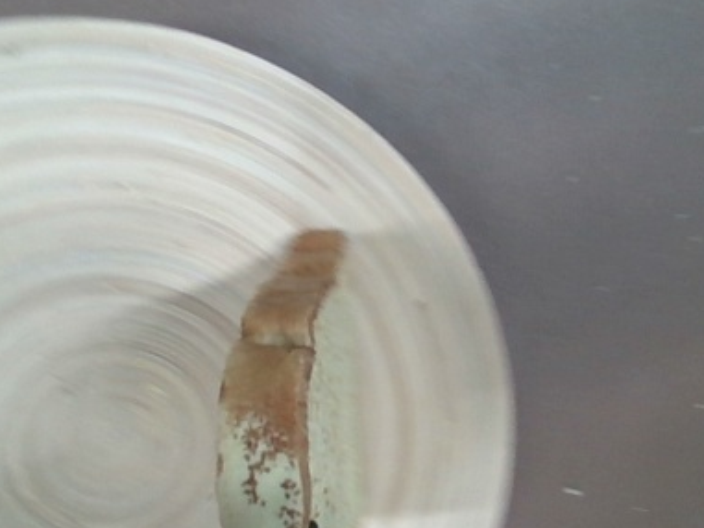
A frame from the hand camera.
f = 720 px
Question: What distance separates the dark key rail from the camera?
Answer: dark key rail not visible

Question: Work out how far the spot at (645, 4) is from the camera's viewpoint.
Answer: about 30.0 cm

